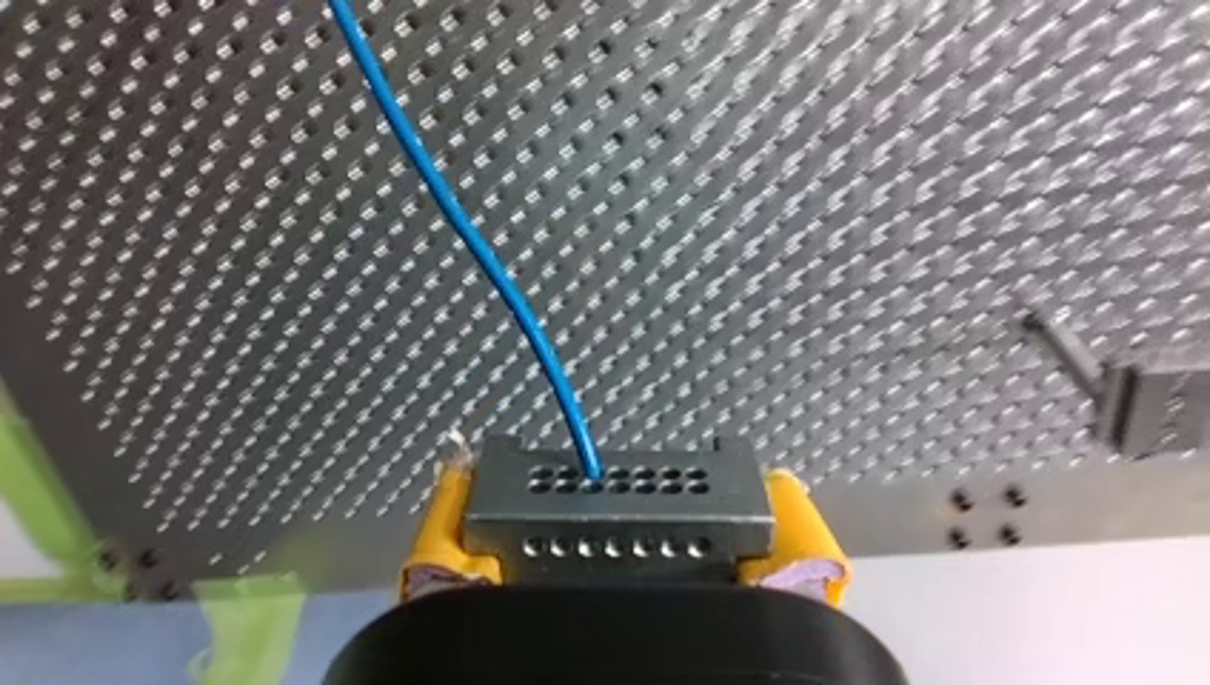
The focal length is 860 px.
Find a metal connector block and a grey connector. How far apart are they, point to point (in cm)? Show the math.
Metal connector block: pixel (669, 520), depth ≈ 11.3 cm
Grey connector: pixel (1145, 386), depth ≈ 31.8 cm
Offset across the image ≈ 19.0 cm
Depth offset = 31.8 − 11.3 = 20.5 cm
Distance = √(offset across the image² + depth offset²) = √(19.0² + 20.5²) = 28.0 cm
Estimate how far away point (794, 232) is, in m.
0.41
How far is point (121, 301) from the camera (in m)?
0.44
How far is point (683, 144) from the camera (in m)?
0.39
